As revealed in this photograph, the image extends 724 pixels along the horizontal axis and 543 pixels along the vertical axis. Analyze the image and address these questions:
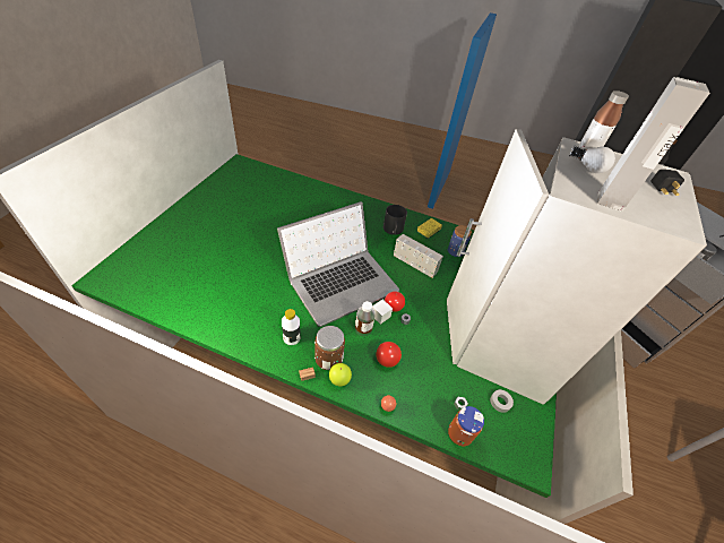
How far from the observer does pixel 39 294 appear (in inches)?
37.02

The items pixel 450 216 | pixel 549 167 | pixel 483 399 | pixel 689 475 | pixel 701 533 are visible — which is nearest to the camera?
pixel 549 167

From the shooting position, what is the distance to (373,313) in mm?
1213

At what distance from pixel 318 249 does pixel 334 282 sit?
0.426ft

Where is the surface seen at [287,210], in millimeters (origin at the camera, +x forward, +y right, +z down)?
(1654, -314, -256)

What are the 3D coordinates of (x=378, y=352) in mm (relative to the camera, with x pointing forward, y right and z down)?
(1172, 49, 242)

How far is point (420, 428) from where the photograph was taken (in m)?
1.082

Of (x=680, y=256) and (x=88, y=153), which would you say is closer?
(x=680, y=256)

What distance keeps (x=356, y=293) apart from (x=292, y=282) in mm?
231

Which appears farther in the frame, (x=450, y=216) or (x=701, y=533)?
(x=450, y=216)

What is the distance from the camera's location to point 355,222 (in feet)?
4.709

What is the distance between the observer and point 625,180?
27.23 inches

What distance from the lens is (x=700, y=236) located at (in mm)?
698

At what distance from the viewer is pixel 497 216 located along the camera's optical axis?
3.205ft

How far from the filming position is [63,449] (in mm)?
1604

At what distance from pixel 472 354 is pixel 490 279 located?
0.287 m

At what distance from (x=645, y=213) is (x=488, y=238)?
35.6cm
